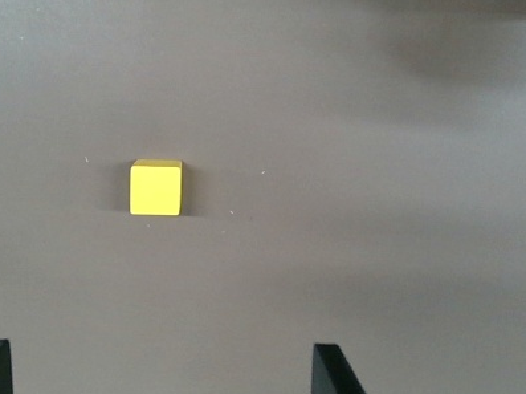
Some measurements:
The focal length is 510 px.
Sideways and up-down adjustment to point the claw at the block at (154, 179)? A rough figure will do. 3 centimetres to the left and 1 centimetre up
Along the approach direction, how far is the block at (154, 179) past the fingertips? A rough figure will do. 34 centimetres
